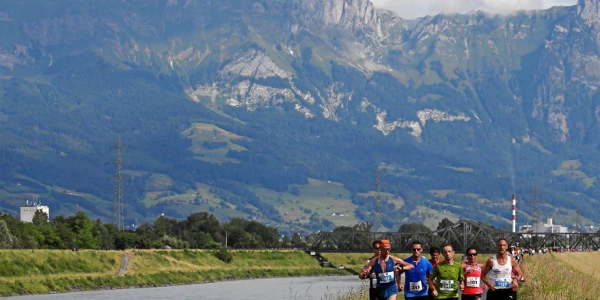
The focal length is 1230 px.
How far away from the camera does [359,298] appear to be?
65938mm

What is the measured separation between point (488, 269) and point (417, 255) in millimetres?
3122

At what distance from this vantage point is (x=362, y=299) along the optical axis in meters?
64.8

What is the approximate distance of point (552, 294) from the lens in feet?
176

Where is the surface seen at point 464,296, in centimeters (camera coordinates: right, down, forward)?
(649, 577, 4828)

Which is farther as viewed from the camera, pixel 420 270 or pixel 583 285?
pixel 583 285

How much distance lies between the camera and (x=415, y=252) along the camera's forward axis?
156ft

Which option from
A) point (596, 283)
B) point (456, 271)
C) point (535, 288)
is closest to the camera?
point (456, 271)

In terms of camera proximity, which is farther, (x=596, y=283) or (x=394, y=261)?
(x=596, y=283)

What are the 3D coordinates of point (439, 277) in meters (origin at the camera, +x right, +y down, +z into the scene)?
(5.38, 4.88, 47.12)

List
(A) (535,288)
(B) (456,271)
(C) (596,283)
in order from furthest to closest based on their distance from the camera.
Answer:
(C) (596,283)
(A) (535,288)
(B) (456,271)

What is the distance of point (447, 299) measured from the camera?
154 feet

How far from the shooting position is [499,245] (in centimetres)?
4762

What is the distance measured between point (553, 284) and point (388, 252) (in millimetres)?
17907

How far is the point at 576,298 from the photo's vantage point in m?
56.7

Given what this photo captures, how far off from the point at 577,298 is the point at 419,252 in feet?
41.4

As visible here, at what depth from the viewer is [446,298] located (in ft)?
154

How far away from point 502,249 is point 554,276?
2278cm

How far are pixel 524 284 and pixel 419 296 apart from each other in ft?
95.8

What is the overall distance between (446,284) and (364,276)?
322 centimetres

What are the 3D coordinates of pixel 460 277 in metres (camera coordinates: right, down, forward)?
(6.16, 4.89, 47.16)

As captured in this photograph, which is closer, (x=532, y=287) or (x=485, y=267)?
(x=485, y=267)

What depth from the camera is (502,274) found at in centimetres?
4819
